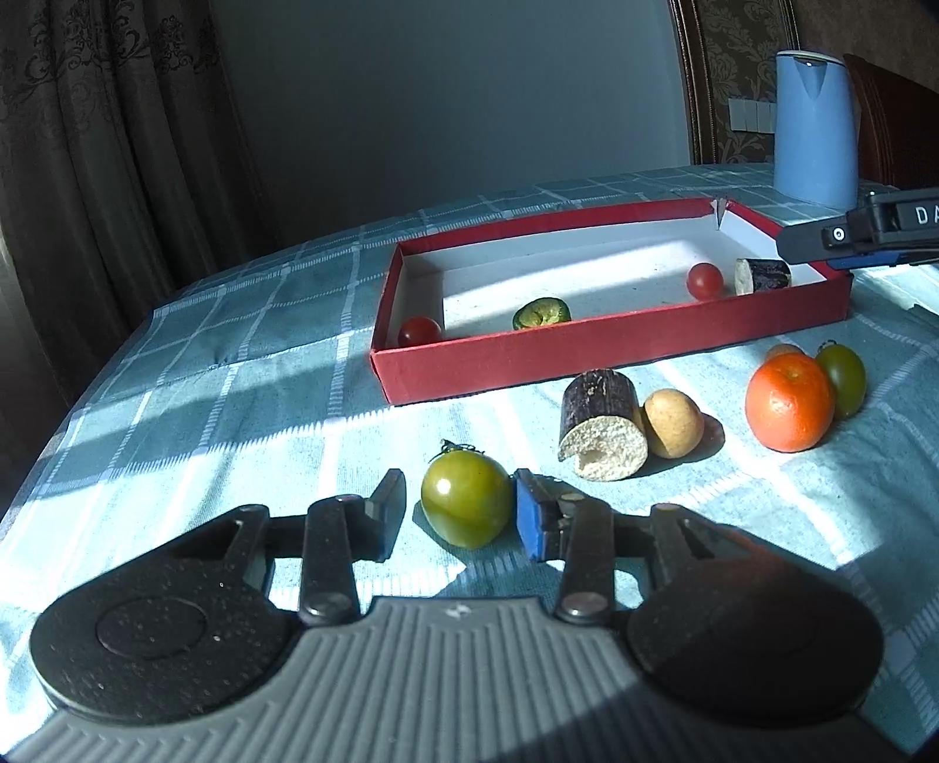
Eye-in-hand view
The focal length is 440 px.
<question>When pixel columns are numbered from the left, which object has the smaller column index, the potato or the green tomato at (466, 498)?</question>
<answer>The green tomato</answer>
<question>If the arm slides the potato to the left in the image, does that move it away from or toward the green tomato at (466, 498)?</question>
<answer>Toward</answer>
